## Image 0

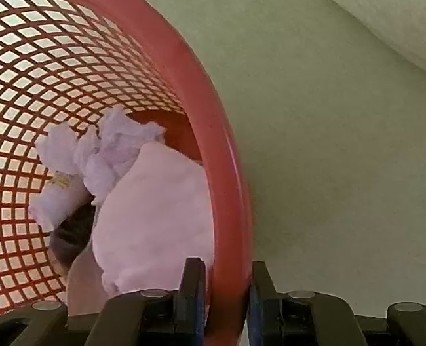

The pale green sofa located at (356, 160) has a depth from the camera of 28.2 centimetres.
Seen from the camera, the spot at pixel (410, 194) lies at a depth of 27.4 centimetres.
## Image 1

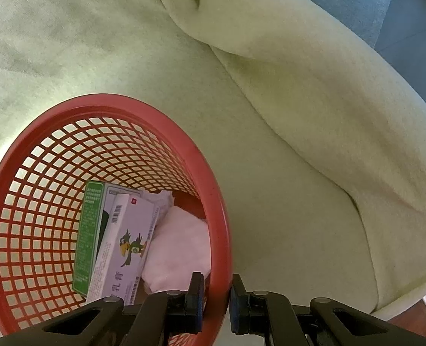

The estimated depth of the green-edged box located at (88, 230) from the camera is 21.6 centimetres.
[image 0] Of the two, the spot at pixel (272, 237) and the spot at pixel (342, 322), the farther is the spot at pixel (272, 237).
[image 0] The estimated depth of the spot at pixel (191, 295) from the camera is 9.8 centimetres.
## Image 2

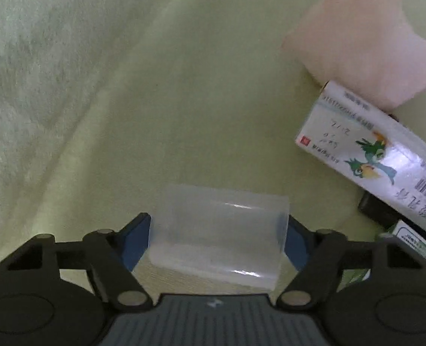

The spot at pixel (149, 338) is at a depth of 5.1 centimetres.
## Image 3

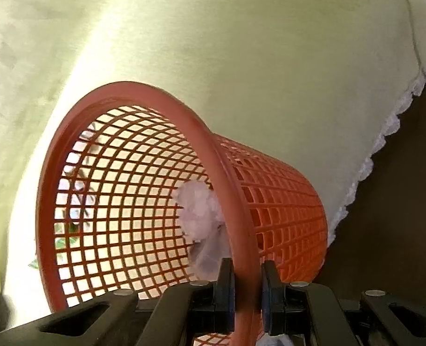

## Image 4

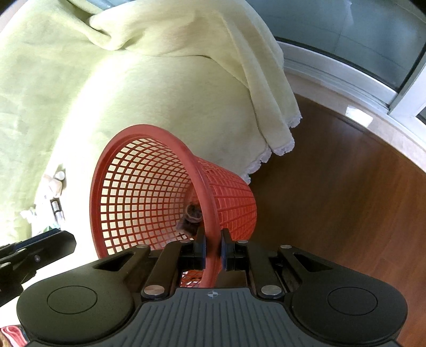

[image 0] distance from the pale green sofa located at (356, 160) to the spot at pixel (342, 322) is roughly 21.1 centimetres
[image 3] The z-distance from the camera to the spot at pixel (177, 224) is 25.3 centimetres.
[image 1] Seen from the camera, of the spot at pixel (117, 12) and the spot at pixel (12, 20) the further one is the spot at pixel (117, 12).
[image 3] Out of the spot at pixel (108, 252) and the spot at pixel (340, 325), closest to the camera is the spot at pixel (340, 325).
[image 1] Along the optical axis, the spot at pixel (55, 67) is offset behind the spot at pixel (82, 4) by 4.8 centimetres.
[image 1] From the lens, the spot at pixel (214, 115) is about 33.2 centimetres away.
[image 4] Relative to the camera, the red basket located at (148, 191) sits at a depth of 22.6 centimetres.
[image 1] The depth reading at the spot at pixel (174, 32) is 36.3 centimetres.
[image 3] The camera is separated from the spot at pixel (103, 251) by 23.2 centimetres.
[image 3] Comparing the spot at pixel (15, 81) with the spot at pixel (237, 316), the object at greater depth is the spot at pixel (15, 81).
